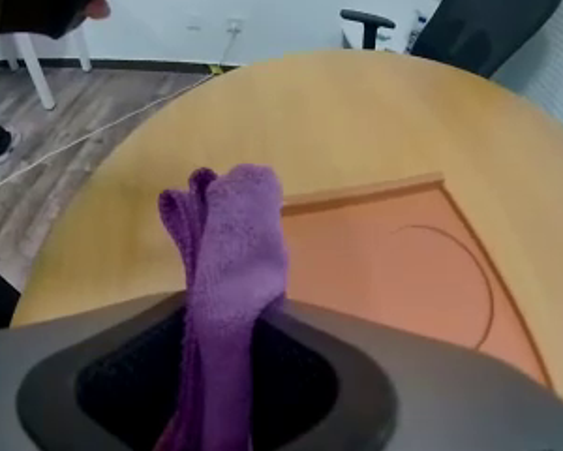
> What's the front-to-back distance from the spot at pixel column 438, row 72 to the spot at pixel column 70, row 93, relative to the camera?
around 891 millimetres
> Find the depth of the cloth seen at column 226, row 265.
around 90 millimetres
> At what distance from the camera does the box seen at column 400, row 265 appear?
around 175 millimetres
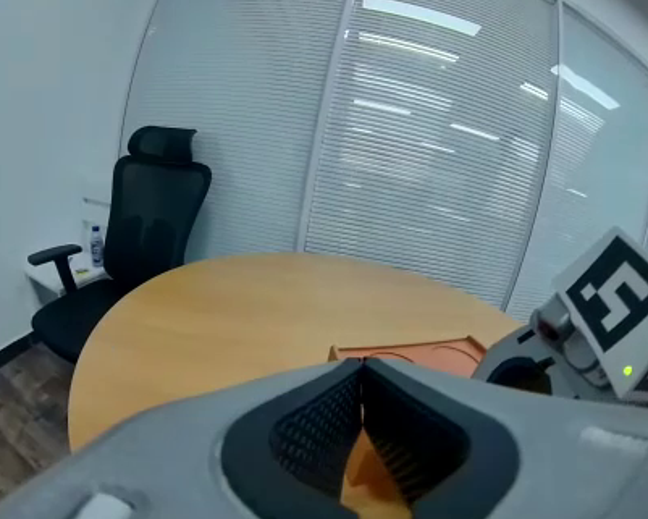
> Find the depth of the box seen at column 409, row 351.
around 340 millimetres
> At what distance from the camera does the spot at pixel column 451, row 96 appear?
around 862 millimetres
